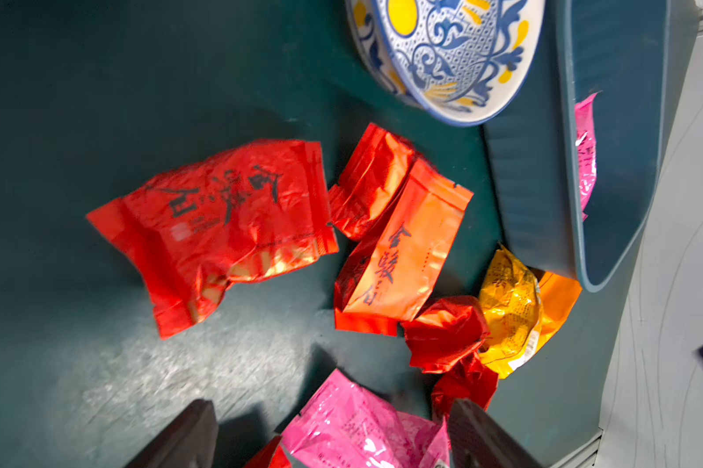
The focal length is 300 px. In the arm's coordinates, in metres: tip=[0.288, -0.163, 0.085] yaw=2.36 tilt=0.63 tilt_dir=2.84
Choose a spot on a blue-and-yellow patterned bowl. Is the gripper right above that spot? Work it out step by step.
Blue-and-yellow patterned bowl: pixel (448, 50)
Going straight down, the gripper lands at: (257, 329)
Offset right in the picture ≈ 0.117 m
Offset up in the picture ≈ 0.145 m
Picture right, in the arm's axes = (cos(yaw), sin(yaw)) = (cos(2.36), sin(2.36)) = (-0.710, 0.704)
Picture up, in the arm's axes = (-sin(yaw), cos(yaw)) = (-0.704, -0.710)
Move = offset right * picture right + offset up * picture up = 0.117 * (-0.710, 0.704) + 0.145 * (-0.704, -0.710) = (-0.185, -0.021) m
Target = tip + move = (0.288, -0.163) + (-0.185, -0.021) = (0.103, -0.184) m
Distance to move = sqrt((-0.185)^2 + (-0.021)^2) = 0.186 m
Lined up (within 0.02 m)? 0.186 >= 0.02, so no
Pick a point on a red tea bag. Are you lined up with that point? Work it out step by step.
Red tea bag: pixel (228, 220)
Going straight down, the gripper lands at: (257, 329)
Offset right in the picture ≈ -0.017 m
Offset up in the picture ≈ 0.057 m
Picture right, in the arm's axes = (cos(yaw), sin(yaw)) = (cos(2.36), sin(2.36)) = (-0.710, 0.704)
Picture up, in the arm's axes = (-sin(yaw), cos(yaw)) = (-0.704, -0.710)
Move = offset right * picture right + offset up * picture up = -0.017 * (-0.710, 0.704) + 0.057 * (-0.704, -0.710) = (-0.028, -0.052) m
Target = tip + move = (0.288, -0.163) + (-0.028, -0.052) = (0.260, -0.215) m
Distance to move = sqrt((-0.028)^2 + (-0.052)^2) = 0.059 m
Lined up (within 0.02 m)? 0.059 >= 0.02, so no
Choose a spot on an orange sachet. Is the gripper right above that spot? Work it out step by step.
Orange sachet: pixel (386, 280)
Going straight down, the gripper lands at: (257, 329)
Offset right in the picture ≈ 0.065 m
Offset up in the picture ≈ 0.021 m
Picture right, in the arm's axes = (cos(yaw), sin(yaw)) = (cos(2.36), sin(2.36)) = (-0.710, 0.704)
Picture up, in the arm's axes = (-sin(yaw), cos(yaw)) = (-0.704, -0.710)
Move = offset right * picture right + offset up * picture up = 0.065 * (-0.710, 0.704) + 0.021 * (-0.704, -0.710) = (-0.061, 0.031) m
Target = tip + move = (0.288, -0.163) + (-0.061, 0.031) = (0.227, -0.132) m
Distance to move = sqrt((-0.061)^2 + 0.031^2) = 0.068 m
Lined up (within 0.02 m)? 0.068 >= 0.02, so no
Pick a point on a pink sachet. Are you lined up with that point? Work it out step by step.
Pink sachet: pixel (374, 449)
Going straight down, the gripper lands at: (257, 329)
Offset right in the picture ≈ 0.056 m
Offset up in the picture ≈ -0.074 m
Picture right, in the arm's axes = (cos(yaw), sin(yaw)) = (cos(2.36), sin(2.36)) = (-0.710, 0.704)
Picture up, in the arm's axes = (-sin(yaw), cos(yaw)) = (-0.704, -0.710)
Move = offset right * picture right + offset up * picture up = 0.056 * (-0.710, 0.704) + (-0.074) * (-0.704, -0.710) = (0.012, 0.092) m
Target = tip + move = (0.288, -0.163) + (0.012, 0.092) = (0.300, -0.071) m
Distance to move = sqrt(0.012^2 + 0.092^2) = 0.093 m
Lined up (within 0.02 m)? 0.093 >= 0.02, so no
